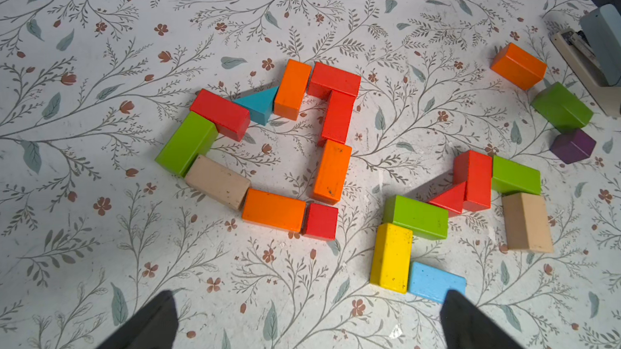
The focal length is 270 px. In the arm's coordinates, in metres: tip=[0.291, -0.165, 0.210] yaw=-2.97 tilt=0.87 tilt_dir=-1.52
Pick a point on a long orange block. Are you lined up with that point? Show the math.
Long orange block: pixel (292, 86)
Spot straight below the gripper: (280, 280)
Error right in the image: about 0.006 m
Error up in the image: about 0.193 m
Image right, in the arm's axes = (cos(yaw), sin(yaw)) = (cos(-2.97), sin(-2.97)) = (-0.985, -0.171)
Image up, in the arm's axes = (-sin(yaw), cos(yaw)) = (0.171, -0.985)
Move = error right * image right + error up * image up = 0.006 * (-0.985, -0.171) + 0.193 * (0.171, -0.985) = (0.027, -0.191) m
Target = tip + move = (0.291, -0.165) + (0.027, -0.191) = (0.318, -0.356) m
Distance to move = sqrt(0.027^2 + (-0.191)^2) = 0.193 m
Lined up (within 0.02 m)? 0.193 >= 0.02, so no
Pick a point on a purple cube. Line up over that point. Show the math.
Purple cube: pixel (572, 145)
Spot straight below the gripper: (280, 280)
Error right in the image: about 0.366 m
Error up in the image: about 0.146 m
Image right, in the arm's axes = (cos(yaw), sin(yaw)) = (cos(-2.97), sin(-2.97)) = (-0.985, -0.171)
Image up, in the arm's axes = (-sin(yaw), cos(yaw)) = (0.171, -0.985)
Move = error right * image right + error up * image up = 0.366 * (-0.985, -0.171) + 0.146 * (0.171, -0.985) = (-0.336, -0.206) m
Target = tip + move = (0.291, -0.165) + (-0.336, -0.206) = (-0.045, -0.371) m
Distance to move = sqrt((-0.336)^2 + (-0.206)^2) = 0.394 m
Lined up to begin with (within 0.02 m)? 0.394 >= 0.02, so no
